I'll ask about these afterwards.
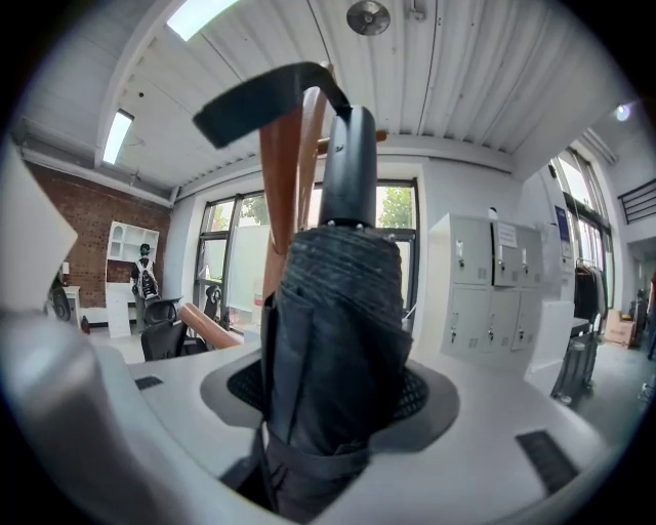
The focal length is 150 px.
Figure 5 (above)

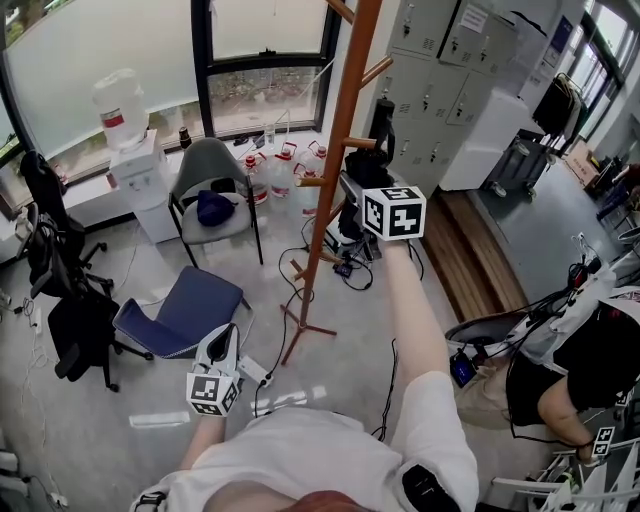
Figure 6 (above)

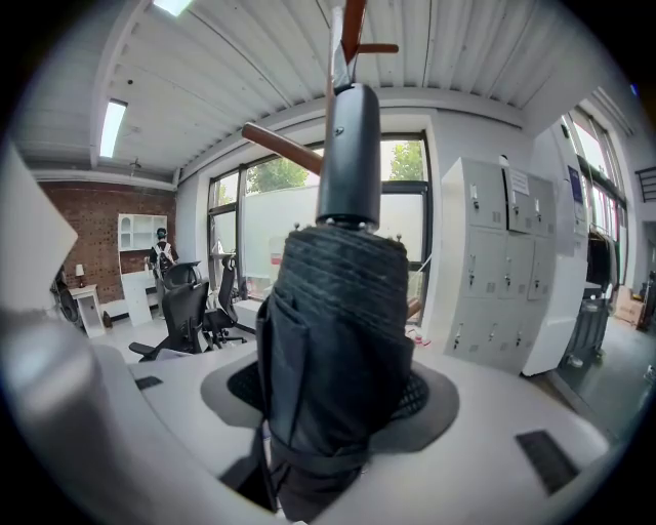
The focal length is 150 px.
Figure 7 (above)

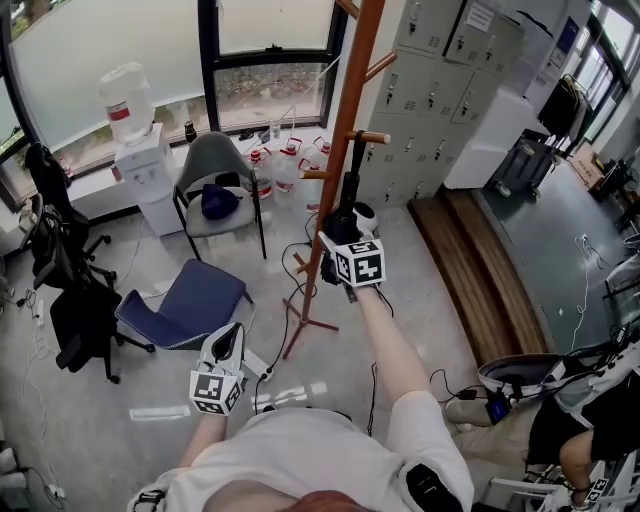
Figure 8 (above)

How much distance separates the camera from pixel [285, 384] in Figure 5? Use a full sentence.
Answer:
Seen from the camera, pixel [285, 384] in Figure 5 lies at a depth of 6 cm.
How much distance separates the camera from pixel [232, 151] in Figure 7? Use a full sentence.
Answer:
The distance from the camera to pixel [232, 151] in Figure 7 is 178 cm.
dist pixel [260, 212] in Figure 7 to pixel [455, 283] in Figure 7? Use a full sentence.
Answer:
Pixel [260, 212] in Figure 7 and pixel [455, 283] in Figure 7 are 237 cm apart.
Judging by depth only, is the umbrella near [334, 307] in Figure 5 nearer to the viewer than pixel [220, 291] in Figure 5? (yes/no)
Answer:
yes
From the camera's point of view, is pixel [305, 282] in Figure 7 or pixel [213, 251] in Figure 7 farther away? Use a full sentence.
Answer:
Comparing pixel [213, 251] in Figure 7 with pixel [305, 282] in Figure 7, the object at greater depth is pixel [213, 251] in Figure 7.
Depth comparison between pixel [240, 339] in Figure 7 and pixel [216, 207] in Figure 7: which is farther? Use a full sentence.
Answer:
Between pixel [240, 339] in Figure 7 and pixel [216, 207] in Figure 7, the more distant from the lens is pixel [216, 207] in Figure 7.
